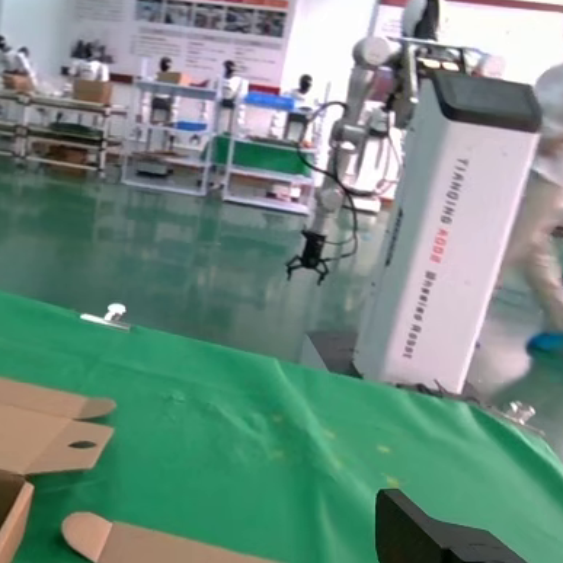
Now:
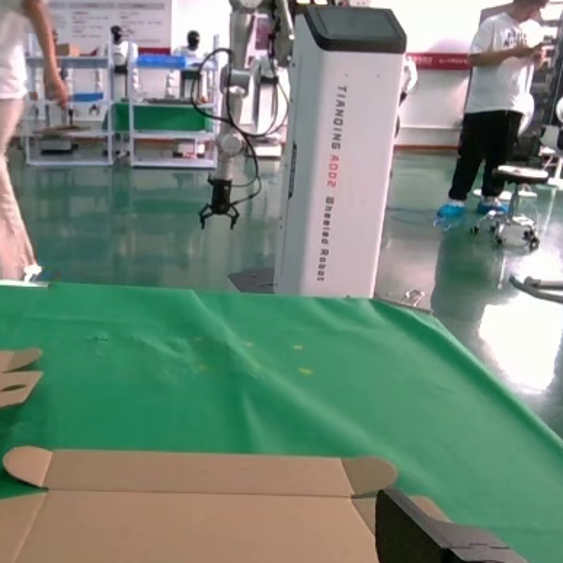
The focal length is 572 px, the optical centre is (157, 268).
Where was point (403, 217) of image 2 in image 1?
[505, 297]
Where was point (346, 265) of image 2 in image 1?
[439, 346]
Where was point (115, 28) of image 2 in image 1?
[229, 62]
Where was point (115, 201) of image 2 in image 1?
[202, 232]
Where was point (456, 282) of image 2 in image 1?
[558, 381]
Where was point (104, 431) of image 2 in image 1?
[167, 510]
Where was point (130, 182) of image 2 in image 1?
[219, 215]
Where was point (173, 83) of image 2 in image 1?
[278, 124]
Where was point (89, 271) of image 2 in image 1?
[165, 300]
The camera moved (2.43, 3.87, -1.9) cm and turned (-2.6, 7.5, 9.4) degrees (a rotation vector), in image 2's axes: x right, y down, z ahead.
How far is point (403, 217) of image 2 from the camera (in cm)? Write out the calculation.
In image 1: (505, 297)
Lens distortion: small
With the camera's turn undone = (505, 297) rotated by (2.6, -7.5, -9.4) degrees = (408, 222)
Parallax in x = 408 - 403 = 5 px, too small to triangulate
Depth ≈ 421.5 cm
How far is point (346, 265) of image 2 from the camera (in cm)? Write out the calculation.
In image 1: (439, 346)
Lens distortion: small
With the camera's turn undone = (439, 346) rotated by (2.6, -7.5, -9.4) degrees = (357, 278)
Parallax in y = 278 - 265 = 13 px
Pixels from centre = 278 - 268 = 10 px
Depth = (focal length · move down - pixels from centre · move ahead) / parallax = (572 · 3.87 - 10 · (-1.9)) / 13 = (2213.64 - (-19)) / 13 = 2232.64 / 13 = 171.7 cm
